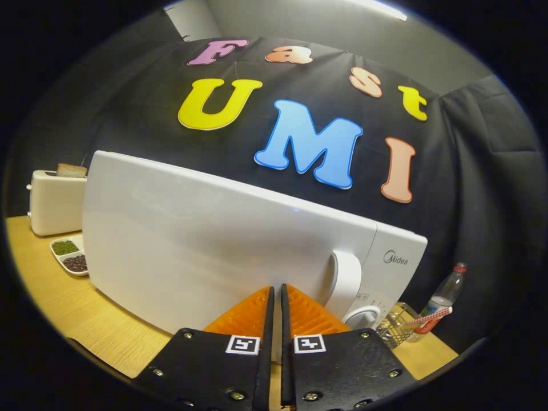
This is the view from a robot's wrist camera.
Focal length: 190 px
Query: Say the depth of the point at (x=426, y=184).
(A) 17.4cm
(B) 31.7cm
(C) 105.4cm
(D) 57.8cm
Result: (D)
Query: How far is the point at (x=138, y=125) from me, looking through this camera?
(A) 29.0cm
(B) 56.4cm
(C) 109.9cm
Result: (B)
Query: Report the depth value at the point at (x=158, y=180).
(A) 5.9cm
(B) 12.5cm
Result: (B)
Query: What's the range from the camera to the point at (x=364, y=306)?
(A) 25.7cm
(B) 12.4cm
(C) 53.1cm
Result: (B)
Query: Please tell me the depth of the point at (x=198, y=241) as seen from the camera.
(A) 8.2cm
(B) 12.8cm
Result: (B)
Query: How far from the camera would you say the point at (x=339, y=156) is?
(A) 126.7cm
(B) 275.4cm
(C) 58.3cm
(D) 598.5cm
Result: (C)
